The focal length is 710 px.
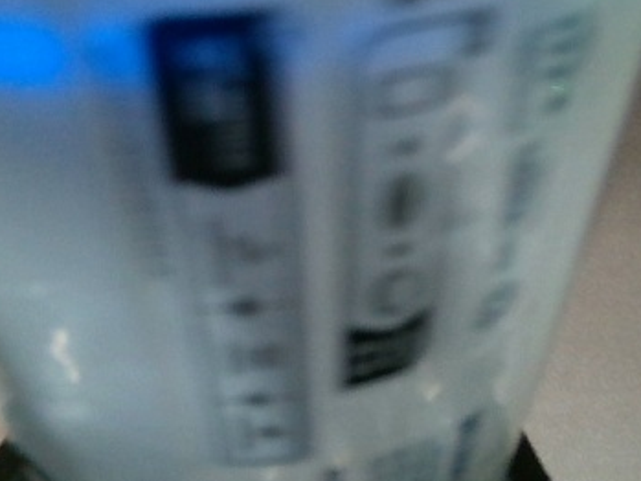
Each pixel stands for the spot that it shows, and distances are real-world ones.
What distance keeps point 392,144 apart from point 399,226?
0.039ft

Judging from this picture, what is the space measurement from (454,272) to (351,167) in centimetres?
2.9

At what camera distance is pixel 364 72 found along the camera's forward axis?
0.091 meters

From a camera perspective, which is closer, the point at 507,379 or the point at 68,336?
the point at 68,336

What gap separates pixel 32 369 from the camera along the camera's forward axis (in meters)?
0.108

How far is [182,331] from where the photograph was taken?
0.097 m

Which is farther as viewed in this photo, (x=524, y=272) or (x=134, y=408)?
(x=524, y=272)

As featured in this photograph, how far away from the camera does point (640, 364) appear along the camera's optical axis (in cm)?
17.7

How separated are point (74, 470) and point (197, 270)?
0.039 meters

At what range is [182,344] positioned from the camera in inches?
3.76

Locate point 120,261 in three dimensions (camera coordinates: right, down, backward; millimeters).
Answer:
(-27, 3, -96)

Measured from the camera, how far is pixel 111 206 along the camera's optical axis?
0.308 feet

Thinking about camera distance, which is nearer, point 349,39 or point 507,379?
point 349,39

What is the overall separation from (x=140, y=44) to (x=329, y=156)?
28 millimetres

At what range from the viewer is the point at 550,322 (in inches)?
6.63

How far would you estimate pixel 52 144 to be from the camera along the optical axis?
9.3 centimetres

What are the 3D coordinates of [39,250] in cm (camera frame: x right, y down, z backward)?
(-3.9, 0.1, -9.9)

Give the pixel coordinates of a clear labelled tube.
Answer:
[280, 191]
